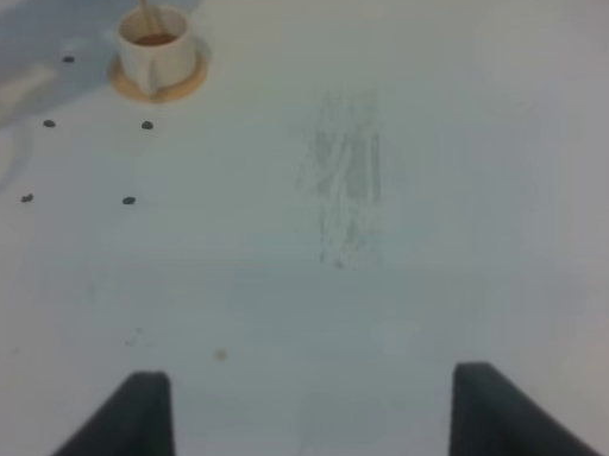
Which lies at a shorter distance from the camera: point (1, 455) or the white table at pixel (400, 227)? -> I'd say point (1, 455).
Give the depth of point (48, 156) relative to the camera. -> I'd estimate 49.1 cm.
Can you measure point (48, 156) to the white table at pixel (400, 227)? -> Roughly 24.3 cm.
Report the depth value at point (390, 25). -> Somewhere near 59.4 cm.
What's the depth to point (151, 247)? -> Estimated at 44.1 cm.
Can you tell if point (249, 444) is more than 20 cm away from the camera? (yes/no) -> Yes.
